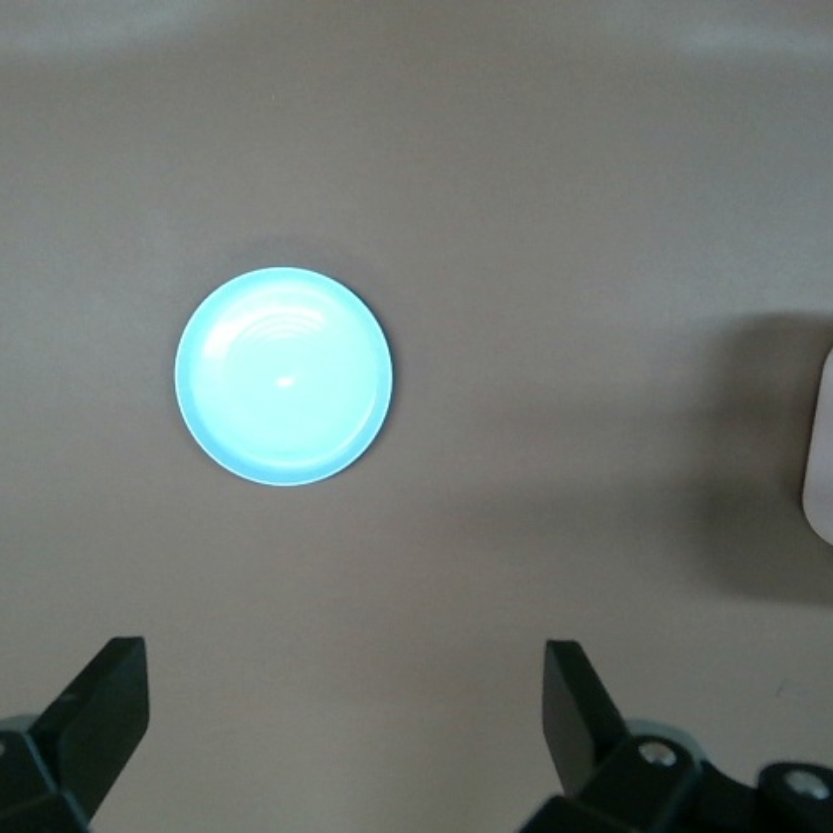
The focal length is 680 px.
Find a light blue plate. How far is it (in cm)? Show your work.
Location: (283, 373)
Opposite edges: (283, 268), (283, 485)
Apparent span = 485 - 268 = 217 px
Actual span ~ 18.6 cm
Depth = focal length * actual span / apparent span = 680 * 18.6 / 217 = 58.3 cm
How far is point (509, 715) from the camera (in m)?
0.62
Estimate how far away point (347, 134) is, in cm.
57.0
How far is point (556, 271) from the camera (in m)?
0.58
